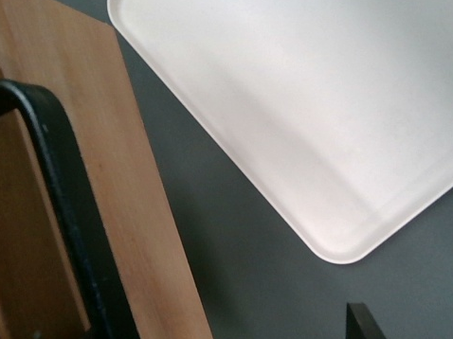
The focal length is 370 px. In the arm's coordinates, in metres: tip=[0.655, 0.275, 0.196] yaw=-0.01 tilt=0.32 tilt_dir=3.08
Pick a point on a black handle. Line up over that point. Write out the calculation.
Black handle: at (64, 202)
Spot straight below the gripper: (319, 213)
Offset right in the picture ≈ -0.033 m
Offset up in the picture ≈ 0.054 m
Picture right, in the arm's axes = (cos(yaw), sin(yaw)) = (cos(-0.01), sin(-0.01)) = (1.000, -0.010)
Picture up, in the arm's axes = (-sin(yaw), cos(yaw)) = (0.010, 1.000)
Move = offset right * picture right + offset up * picture up = -0.033 * (1.000, -0.010) + 0.054 * (0.010, 1.000) = (-0.032, 0.054) m
Goal = tip + move = (0.655, 0.275) + (-0.032, 0.054) = (0.623, 0.329) m
Distance to move = sqrt((-0.032)^2 + 0.054^2) = 0.063 m
Lined up to begin with (within 0.02 m)? 0.063 >= 0.02, so no
